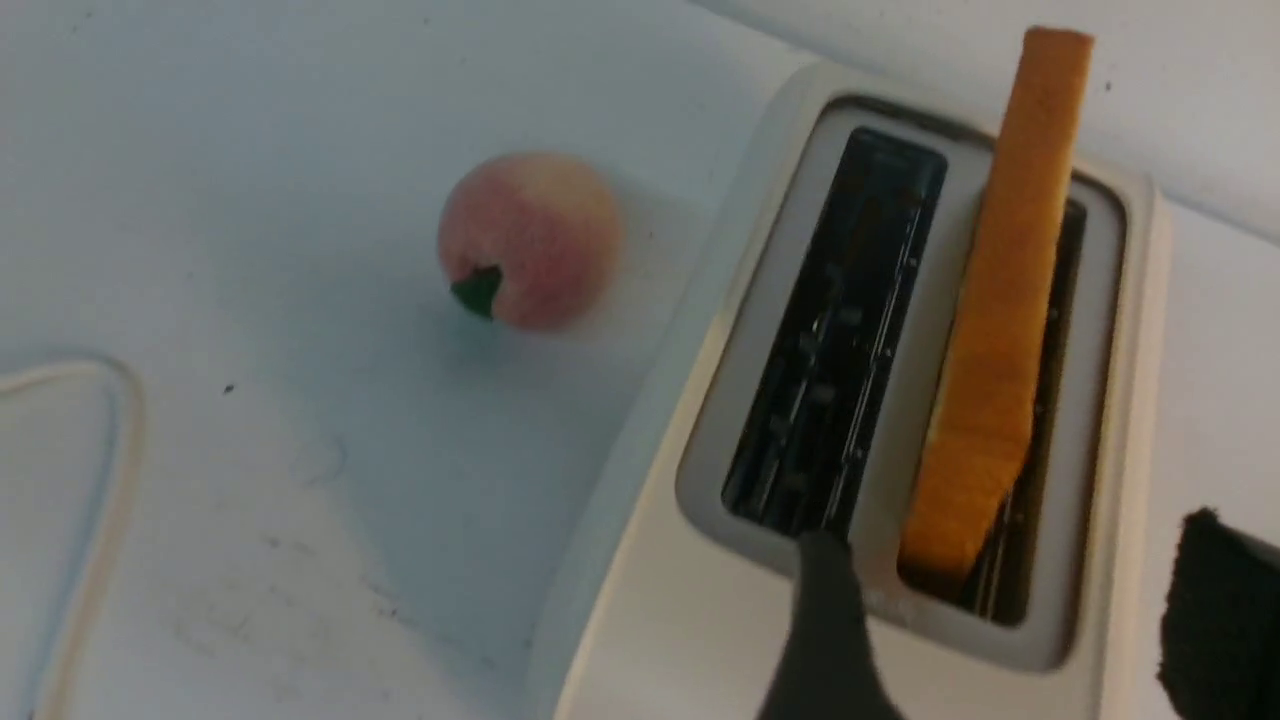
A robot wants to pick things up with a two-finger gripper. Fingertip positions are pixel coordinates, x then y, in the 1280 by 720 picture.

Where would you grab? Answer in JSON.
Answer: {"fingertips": [[425, 246], [632, 237]]}

